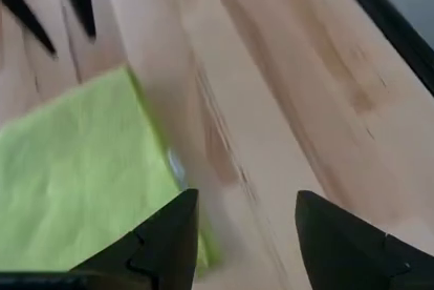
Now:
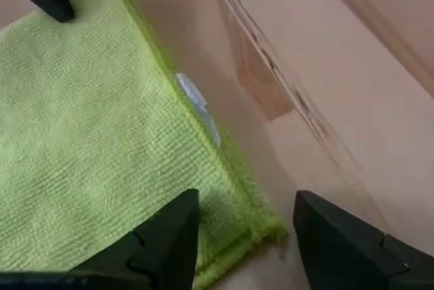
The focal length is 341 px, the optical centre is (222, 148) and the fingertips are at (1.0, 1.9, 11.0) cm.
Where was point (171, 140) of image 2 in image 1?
[163, 195]
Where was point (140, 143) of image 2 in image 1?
[144, 195]
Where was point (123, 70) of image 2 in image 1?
[134, 143]
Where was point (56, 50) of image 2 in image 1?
[87, 122]
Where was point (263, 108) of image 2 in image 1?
[220, 178]
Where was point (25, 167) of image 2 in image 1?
[68, 204]
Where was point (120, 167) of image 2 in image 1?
[132, 209]
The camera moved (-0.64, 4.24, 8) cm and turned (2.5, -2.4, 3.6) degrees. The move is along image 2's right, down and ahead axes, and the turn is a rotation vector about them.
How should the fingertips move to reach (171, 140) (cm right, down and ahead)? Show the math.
Match in image 1: (163, 195)
Lens distortion: small
With the camera's turn undone = (163, 195) rotated by (-2.5, 2.4, -3.6) degrees = (181, 213)
Disparity in y = 213 - 140 = 73 px
Pixels from centre = 213 - 148 = 65 px
Depth = (focal length * move down - pixels from centre * move ahead) / disparity = (341 * 4.24 - 65 * 8) / 73 = (1445.84 - 520) / 73 = 925.84 / 73 = 12.7 cm
Right of the camera = (x - centre x) * depth / focal length = (171 - 222) * 12.7 / 341 = -1.9 cm
Down from the camera = (y - centre y) * depth / focal length = (140 - 148) * 12.7 / 341 = -0.3 cm
From the fingertips = (right, down, depth) - fingertips = (-1.9, -0.3, 12.7) - (1.0, 1.9, 11.0) = (-2.9, -2.2, 1.7) cm
Between the fingers? no
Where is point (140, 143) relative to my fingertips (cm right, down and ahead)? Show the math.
Match in image 1: (144, 195)
Lens distortion: small
With the camera's turn undone = (144, 195) rotated by (-2.5, 2.4, -3.6) degrees = (162, 214)
Disparity in y = 214 - 143 = 71 px
Pixels from centre = 214 - 148 = 66 px
Depth = (focal length * move down - pixels from centre * move ahead) / disparity = (341 * 4.24 - 66 * 8) / 71 = (1445.84 - 528) / 71 = 917.84 / 71 = 12.9 cm
Right of the camera = (x - centre x) * depth / focal length = (140 - 222) * 12.9 / 341 = -3.1 cm
Down from the camera = (y - centre y) * depth / focal length = (143 - 148) * 12.9 / 341 = -0.2 cm
From the fingertips = (right, down, depth) - fingertips = (-3.1, -0.2, 12.9) - (1.0, 1.9, 11.0) = (-4.1, -2.1, 1.9) cm
Between the fingers? no
